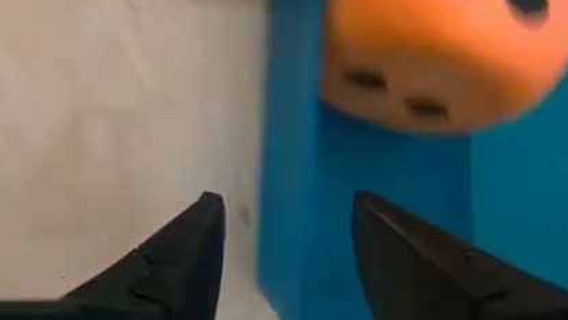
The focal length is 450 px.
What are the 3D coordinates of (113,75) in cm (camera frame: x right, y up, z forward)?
(-6.8, 3.4, 17.0)

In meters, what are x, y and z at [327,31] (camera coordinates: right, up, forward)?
(0.014, 0.041, 0.143)

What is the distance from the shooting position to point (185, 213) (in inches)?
3.55

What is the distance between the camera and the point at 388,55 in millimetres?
139

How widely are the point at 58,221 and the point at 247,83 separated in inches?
3.63

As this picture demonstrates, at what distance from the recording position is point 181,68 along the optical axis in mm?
180

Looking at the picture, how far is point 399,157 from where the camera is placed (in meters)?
0.203

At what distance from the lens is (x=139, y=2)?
177 mm

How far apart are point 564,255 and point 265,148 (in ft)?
0.395

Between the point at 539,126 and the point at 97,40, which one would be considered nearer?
the point at 97,40

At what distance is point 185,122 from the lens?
17.9 cm

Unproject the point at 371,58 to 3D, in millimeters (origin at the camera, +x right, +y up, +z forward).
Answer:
(27, 32, 142)

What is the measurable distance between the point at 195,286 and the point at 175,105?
11.9cm

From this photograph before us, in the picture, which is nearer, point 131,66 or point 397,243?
point 397,243

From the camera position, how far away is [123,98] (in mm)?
171

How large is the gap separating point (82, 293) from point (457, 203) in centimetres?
18.6

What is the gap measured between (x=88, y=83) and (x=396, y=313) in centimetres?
13.9

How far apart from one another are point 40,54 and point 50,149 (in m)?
0.037

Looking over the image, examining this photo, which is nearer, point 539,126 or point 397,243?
point 397,243

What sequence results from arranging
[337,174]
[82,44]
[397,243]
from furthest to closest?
[337,174] > [82,44] > [397,243]

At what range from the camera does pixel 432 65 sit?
13.7 cm

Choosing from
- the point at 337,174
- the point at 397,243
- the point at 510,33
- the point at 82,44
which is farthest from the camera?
the point at 337,174

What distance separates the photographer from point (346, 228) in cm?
19.4
